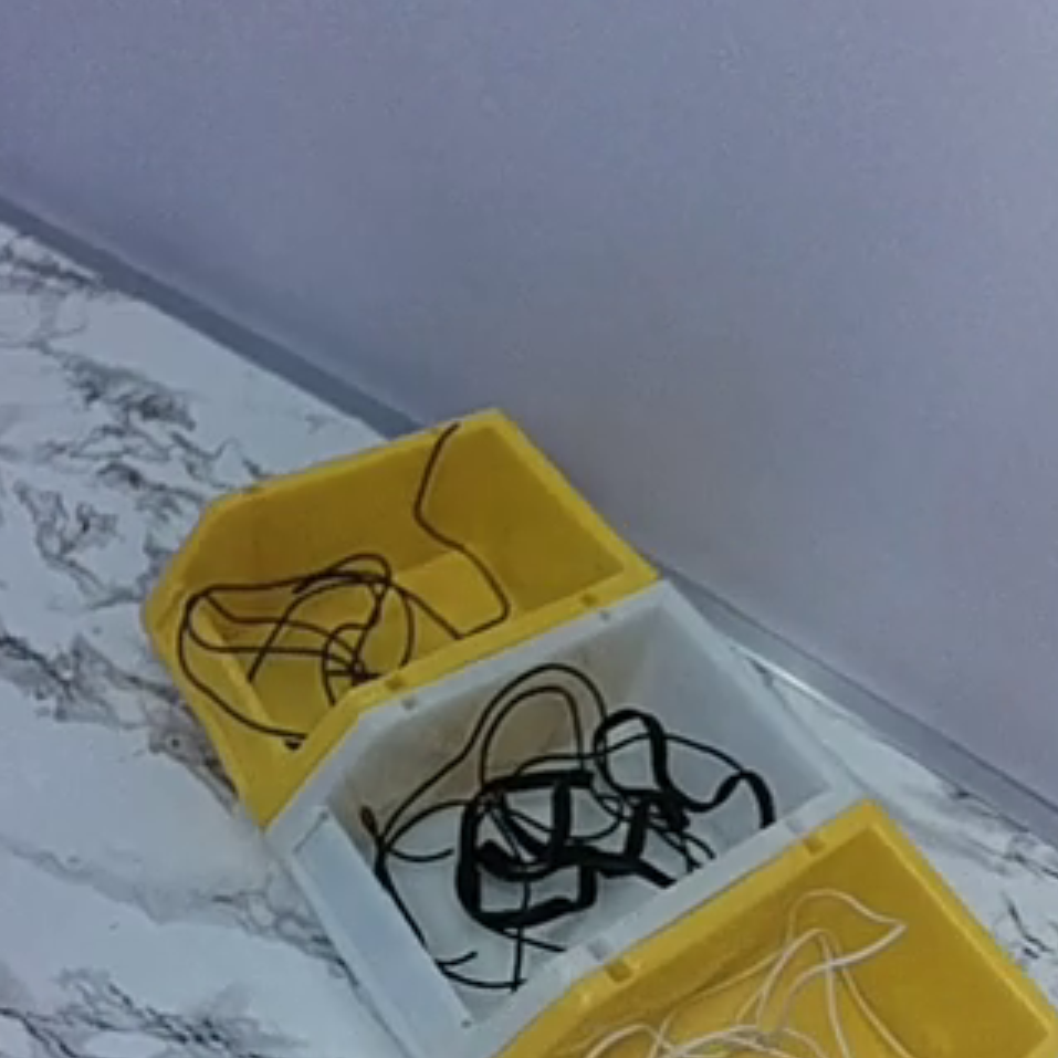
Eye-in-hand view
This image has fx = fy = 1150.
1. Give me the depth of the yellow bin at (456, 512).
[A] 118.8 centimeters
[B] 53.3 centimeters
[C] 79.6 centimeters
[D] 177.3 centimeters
[B]
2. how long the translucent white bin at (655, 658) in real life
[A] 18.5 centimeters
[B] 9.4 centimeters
[A]
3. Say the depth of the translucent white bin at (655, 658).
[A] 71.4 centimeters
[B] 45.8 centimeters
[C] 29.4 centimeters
[B]
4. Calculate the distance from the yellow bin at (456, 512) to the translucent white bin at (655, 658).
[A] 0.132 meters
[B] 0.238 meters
[A]
